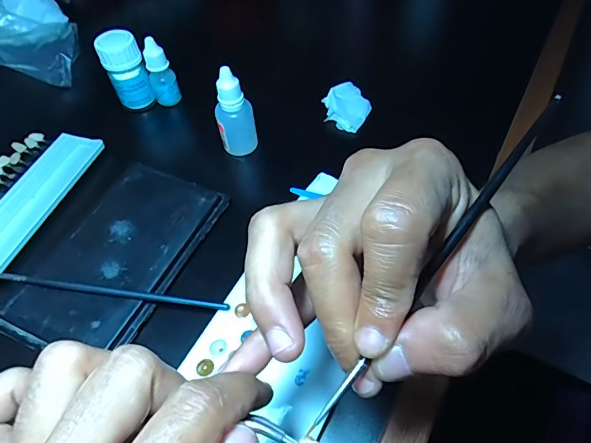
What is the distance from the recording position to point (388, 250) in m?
0.13

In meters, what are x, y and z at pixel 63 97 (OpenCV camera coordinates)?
(-0.237, -0.128, 0.457)

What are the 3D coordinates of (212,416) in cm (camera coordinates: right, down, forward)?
(-2.5, 6.1, 13.6)

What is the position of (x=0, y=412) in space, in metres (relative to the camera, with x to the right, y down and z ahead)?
(-0.100, 0.065, 0.153)

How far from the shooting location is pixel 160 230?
0.32m

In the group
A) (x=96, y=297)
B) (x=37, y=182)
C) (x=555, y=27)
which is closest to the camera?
(x=96, y=297)

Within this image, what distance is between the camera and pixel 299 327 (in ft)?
0.47

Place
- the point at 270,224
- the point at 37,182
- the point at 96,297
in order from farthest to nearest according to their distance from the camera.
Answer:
the point at 37,182 → the point at 96,297 → the point at 270,224

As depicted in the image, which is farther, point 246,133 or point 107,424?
point 246,133

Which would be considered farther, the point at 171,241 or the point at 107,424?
the point at 171,241

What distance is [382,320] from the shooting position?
0.458ft

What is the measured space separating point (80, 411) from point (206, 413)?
0.128ft

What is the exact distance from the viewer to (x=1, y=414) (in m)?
0.15

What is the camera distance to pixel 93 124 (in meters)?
0.46

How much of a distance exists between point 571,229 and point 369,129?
0.59 metres

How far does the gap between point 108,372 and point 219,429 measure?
1.64 inches

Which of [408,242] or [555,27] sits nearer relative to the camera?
[408,242]

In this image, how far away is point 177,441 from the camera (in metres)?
0.13

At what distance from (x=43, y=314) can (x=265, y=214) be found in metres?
0.21

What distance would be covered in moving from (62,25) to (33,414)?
0.46 meters

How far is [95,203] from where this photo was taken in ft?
1.13

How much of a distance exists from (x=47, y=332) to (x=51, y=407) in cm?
15.6

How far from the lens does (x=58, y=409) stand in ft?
0.48
